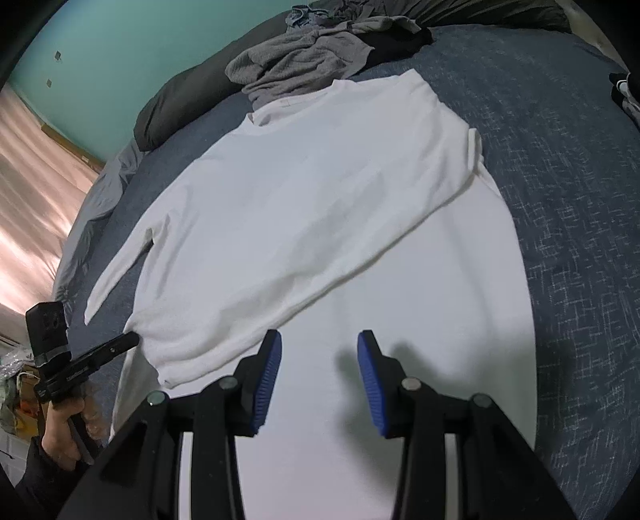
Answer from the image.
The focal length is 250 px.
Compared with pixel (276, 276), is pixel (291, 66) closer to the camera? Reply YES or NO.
NO
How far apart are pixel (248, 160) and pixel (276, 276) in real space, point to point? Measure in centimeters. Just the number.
21.8
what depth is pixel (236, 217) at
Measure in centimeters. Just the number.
27.3
